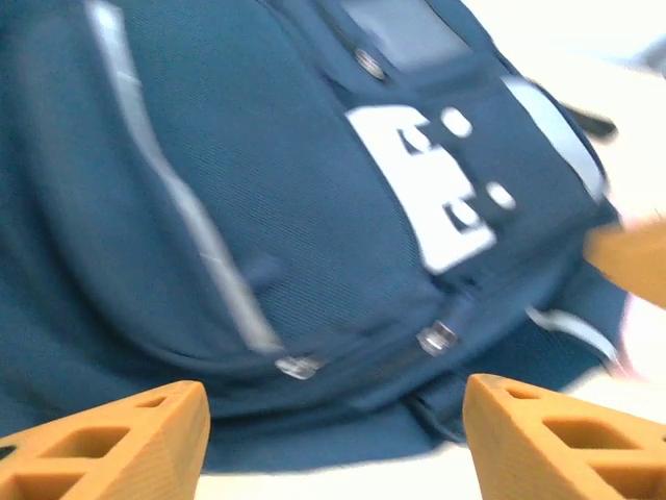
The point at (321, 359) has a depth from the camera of eighteen centimetres.
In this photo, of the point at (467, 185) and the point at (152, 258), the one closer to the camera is the point at (152, 258).
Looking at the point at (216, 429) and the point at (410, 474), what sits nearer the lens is the point at (216, 429).
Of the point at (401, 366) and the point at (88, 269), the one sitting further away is the point at (401, 366).
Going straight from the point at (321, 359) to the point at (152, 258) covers eight centimetres.
